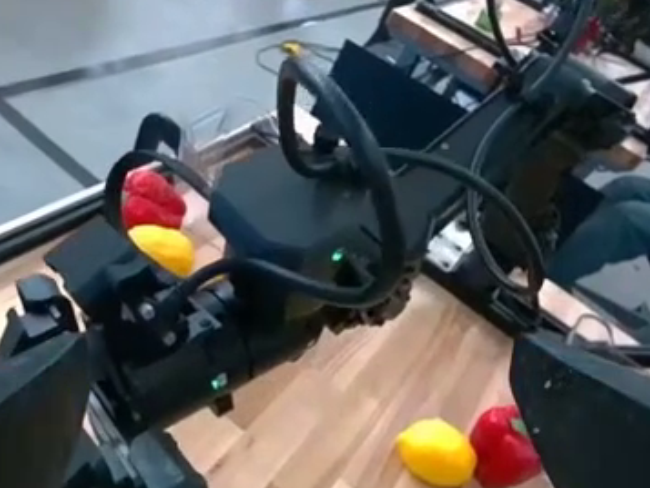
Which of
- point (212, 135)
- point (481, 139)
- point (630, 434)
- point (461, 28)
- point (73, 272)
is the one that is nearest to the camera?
point (630, 434)

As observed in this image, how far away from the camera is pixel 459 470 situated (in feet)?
1.789

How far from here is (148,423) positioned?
25.5 cm

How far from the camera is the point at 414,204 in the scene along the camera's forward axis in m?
0.353

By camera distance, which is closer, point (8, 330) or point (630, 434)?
point (630, 434)

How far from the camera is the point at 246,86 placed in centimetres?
296.6

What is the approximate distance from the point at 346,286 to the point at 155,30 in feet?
10.190

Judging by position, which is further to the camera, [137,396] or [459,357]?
[459,357]

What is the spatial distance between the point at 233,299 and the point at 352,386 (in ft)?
1.163

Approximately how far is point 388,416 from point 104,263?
0.428 metres

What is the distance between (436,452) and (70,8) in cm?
299.8

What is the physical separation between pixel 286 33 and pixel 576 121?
3451 millimetres

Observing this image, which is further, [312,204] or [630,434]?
[312,204]

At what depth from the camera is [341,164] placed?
10.61 inches

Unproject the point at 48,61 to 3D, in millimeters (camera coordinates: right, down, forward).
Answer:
(-1187, -788, 2421)

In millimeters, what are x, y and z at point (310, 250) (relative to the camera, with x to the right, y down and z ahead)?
(-6, 3, 238)

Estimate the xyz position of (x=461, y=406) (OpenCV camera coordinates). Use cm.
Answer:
(14.6, 17.7, 65.7)

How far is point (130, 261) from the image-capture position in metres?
0.238

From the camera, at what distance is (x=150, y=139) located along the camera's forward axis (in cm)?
75.8

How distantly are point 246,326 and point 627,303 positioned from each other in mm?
2482

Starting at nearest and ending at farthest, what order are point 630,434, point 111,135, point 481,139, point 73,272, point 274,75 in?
point 630,434 < point 73,272 < point 481,139 < point 111,135 < point 274,75

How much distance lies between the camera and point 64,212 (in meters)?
0.596

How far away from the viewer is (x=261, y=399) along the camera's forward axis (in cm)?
54.8
